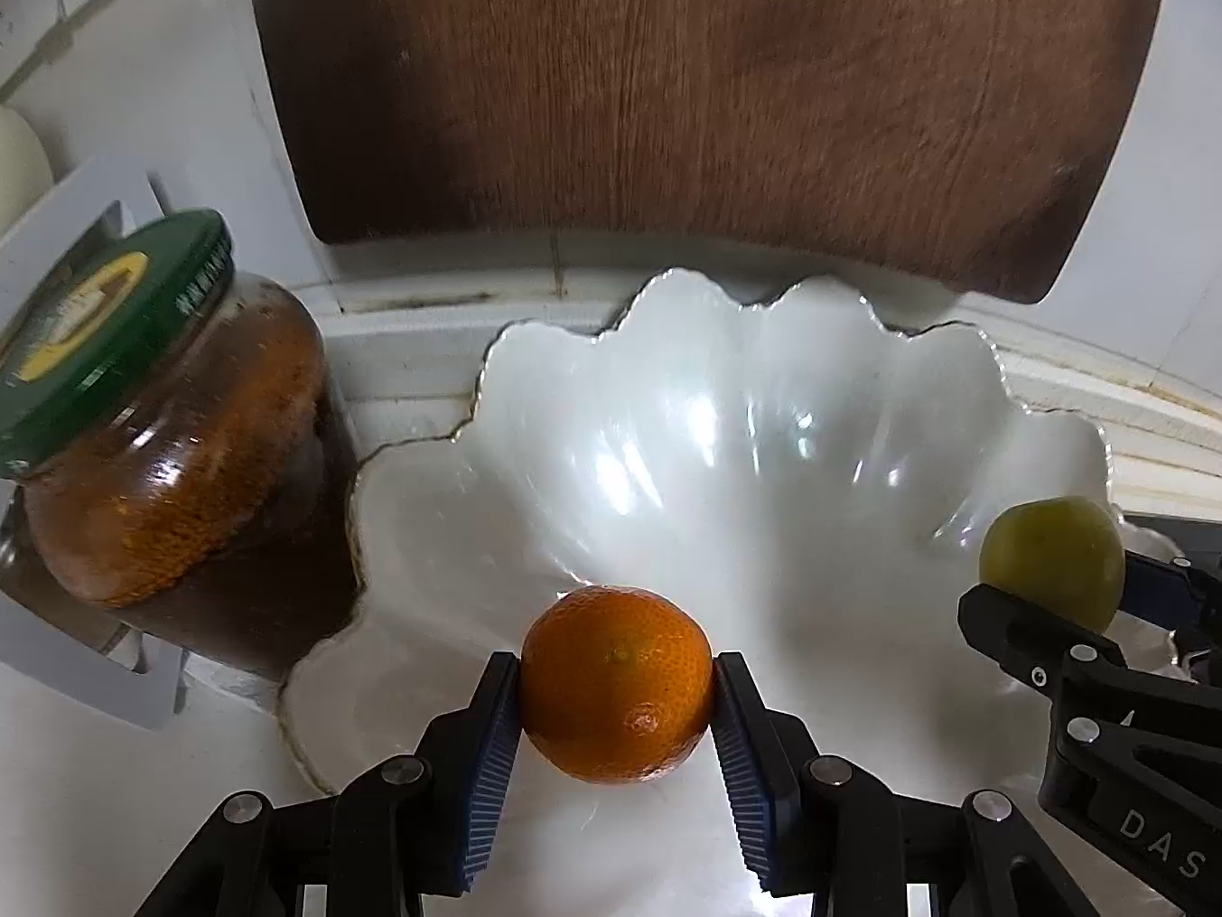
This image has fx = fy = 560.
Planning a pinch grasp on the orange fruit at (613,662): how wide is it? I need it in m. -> Best guess: 0.038 metres.
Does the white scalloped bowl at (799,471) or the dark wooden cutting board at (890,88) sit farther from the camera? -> My answer is the white scalloped bowl.
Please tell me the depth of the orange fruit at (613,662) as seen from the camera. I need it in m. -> Maybe 0.101 metres.
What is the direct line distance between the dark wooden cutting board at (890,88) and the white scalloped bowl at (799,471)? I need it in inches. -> Roughly 5.7 inches.
